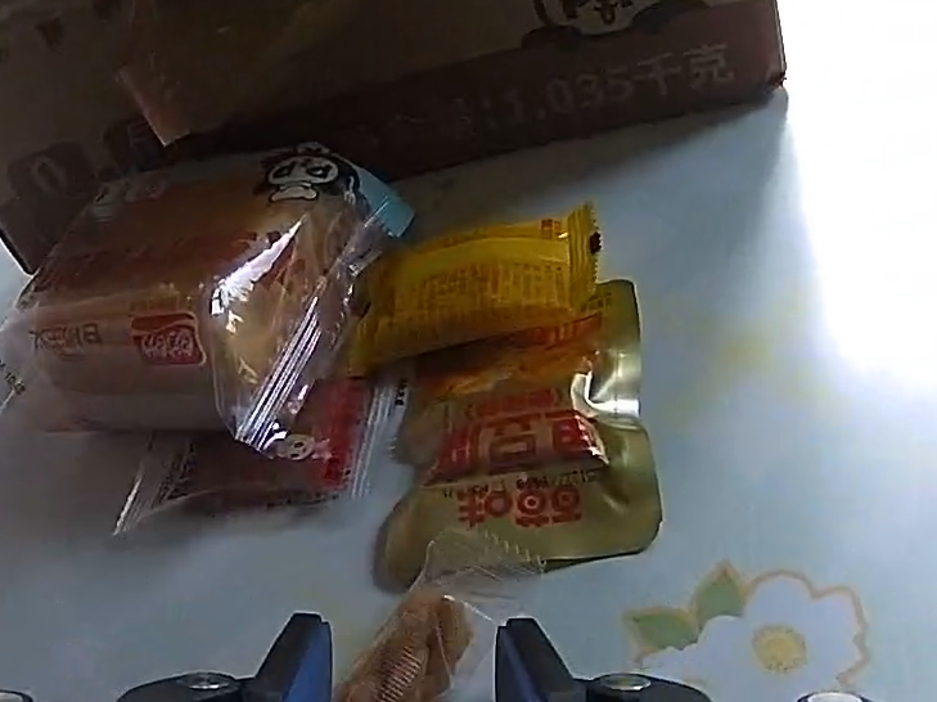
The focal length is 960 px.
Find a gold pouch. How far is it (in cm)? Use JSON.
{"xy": [531, 458], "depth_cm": 20.2}
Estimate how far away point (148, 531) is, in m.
0.238
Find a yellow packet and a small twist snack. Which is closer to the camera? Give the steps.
Yellow packet: pixel (492, 284), depth: about 23.7 cm
Small twist snack: pixel (402, 679), depth: about 15.9 cm
Comparison: 15.9 < 23.7
Closer: small twist snack
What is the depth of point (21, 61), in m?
0.292
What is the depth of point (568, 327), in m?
0.229
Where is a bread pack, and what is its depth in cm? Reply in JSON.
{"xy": [190, 316], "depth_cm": 22.3}
